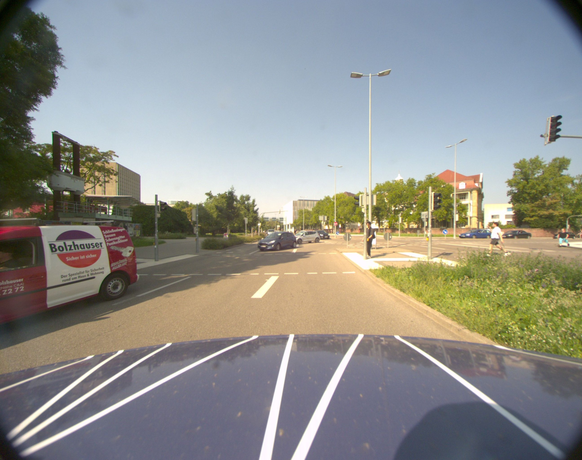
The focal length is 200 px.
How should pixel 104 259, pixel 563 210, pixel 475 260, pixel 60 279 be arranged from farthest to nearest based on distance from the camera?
1. pixel 563 210
2. pixel 475 260
3. pixel 104 259
4. pixel 60 279

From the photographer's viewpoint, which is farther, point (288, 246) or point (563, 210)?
point (563, 210)

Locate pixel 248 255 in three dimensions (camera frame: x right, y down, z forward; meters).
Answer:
(-2.99, 1.59, 13.95)

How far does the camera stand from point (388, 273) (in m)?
6.47

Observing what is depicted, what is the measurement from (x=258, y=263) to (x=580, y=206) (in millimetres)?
99144

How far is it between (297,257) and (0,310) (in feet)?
34.2

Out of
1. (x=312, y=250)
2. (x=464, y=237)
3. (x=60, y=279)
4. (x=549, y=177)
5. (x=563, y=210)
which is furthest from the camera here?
(x=549, y=177)

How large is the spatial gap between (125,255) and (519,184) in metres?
87.6

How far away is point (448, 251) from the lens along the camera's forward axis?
13700 millimetres

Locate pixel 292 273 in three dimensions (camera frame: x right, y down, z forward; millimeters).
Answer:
(15, 1591, 7861)

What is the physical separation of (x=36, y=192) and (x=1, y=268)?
50.1ft

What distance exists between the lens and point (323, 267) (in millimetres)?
8889

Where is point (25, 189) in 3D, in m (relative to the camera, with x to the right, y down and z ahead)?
(-13.94, -2.25, 10.66)

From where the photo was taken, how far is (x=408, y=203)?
6560 centimetres

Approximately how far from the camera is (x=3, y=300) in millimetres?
3147

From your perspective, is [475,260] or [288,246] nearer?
[475,260]

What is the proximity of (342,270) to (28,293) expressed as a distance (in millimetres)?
8050

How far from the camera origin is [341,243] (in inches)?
899

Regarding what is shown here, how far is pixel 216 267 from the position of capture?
9.79 m

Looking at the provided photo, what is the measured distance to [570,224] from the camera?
181 feet

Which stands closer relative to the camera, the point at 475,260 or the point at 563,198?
the point at 475,260

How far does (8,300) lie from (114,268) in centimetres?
166

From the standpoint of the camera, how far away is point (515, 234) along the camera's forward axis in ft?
98.8
